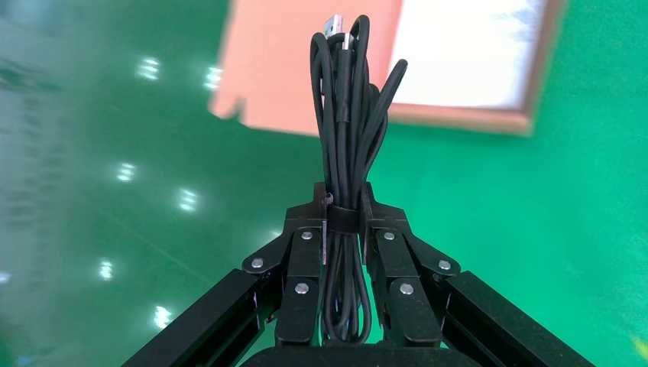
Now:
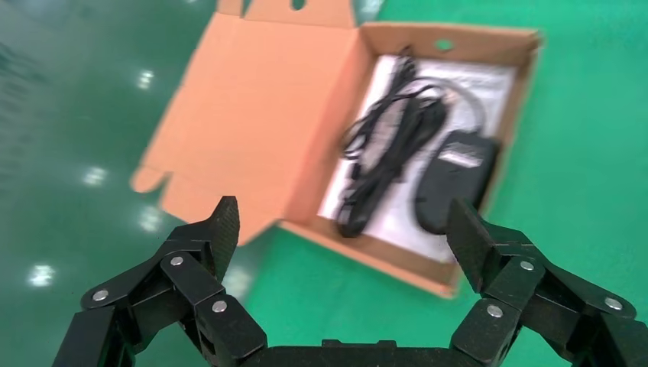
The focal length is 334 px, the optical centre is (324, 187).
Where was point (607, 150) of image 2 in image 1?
out of view
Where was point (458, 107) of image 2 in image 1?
out of view
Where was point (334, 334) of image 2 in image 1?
[422, 194]
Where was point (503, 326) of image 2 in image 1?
on the gripper
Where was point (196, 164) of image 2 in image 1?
[265, 81]
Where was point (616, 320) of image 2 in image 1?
on the gripper
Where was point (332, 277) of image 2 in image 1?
[411, 148]
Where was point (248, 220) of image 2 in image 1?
hidden
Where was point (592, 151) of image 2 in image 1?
out of view
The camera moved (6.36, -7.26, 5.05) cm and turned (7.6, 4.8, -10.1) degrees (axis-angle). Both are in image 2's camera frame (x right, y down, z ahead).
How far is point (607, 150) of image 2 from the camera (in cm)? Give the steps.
Match in image 1: out of view, so can't triangulate
Estimated depth: about 27.4 cm
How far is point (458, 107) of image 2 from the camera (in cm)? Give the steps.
Match in image 1: out of view, so can't triangulate
Estimated depth: about 33.4 cm
